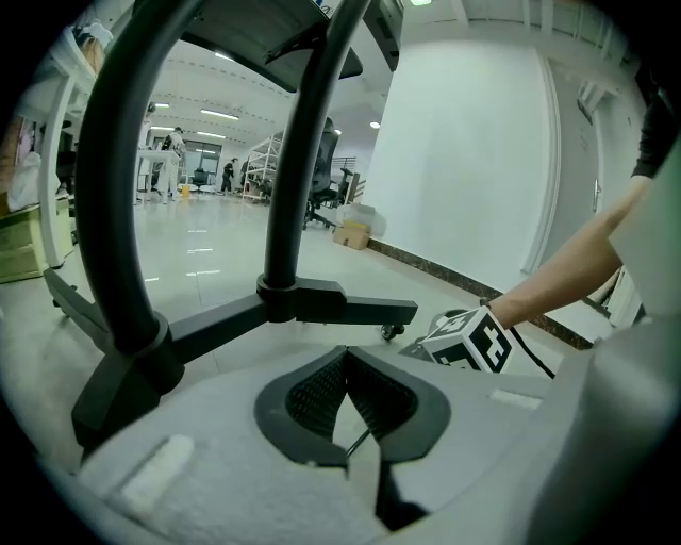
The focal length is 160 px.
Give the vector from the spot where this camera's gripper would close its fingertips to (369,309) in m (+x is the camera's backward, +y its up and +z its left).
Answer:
(-0.170, -0.017, -0.040)

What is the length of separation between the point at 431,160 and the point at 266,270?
133.4 cm

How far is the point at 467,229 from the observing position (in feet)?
2.98

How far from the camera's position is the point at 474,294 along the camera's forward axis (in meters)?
0.92

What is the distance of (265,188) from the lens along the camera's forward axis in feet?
11.20

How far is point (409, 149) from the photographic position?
3.429ft

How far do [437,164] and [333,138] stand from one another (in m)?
0.96

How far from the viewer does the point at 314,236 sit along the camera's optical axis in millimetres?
1332

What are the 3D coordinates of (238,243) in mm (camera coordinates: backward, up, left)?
(-753, 139, 546)

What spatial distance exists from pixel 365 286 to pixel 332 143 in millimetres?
1429

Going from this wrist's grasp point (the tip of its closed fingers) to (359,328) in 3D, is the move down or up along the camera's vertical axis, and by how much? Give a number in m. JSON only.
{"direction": "down", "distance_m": 0.090}

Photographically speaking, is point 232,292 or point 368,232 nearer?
point 232,292

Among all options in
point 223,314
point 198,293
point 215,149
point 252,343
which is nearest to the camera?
point 223,314

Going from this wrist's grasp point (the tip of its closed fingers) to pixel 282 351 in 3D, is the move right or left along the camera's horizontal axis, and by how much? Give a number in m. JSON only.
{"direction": "left", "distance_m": 0.118}

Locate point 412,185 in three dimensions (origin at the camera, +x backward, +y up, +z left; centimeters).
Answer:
(-109.4, 64.4, -53.0)

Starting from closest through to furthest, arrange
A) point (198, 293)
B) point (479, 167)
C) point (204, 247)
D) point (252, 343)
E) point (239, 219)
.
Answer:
point (252, 343)
point (198, 293)
point (204, 247)
point (479, 167)
point (239, 219)

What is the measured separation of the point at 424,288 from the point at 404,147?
112.5cm

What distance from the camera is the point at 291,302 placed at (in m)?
0.22

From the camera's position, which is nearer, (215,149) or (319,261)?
(319,261)

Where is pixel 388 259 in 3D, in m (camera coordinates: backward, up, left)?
(-1.210, 0.082, -0.354)

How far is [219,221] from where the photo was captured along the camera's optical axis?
107.5cm

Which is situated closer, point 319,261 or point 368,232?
point 319,261

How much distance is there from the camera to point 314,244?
1089 millimetres

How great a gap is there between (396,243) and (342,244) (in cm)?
44.2

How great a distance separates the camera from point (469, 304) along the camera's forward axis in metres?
0.72

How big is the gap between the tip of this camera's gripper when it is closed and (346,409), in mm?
180

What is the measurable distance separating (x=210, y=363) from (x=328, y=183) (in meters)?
1.63
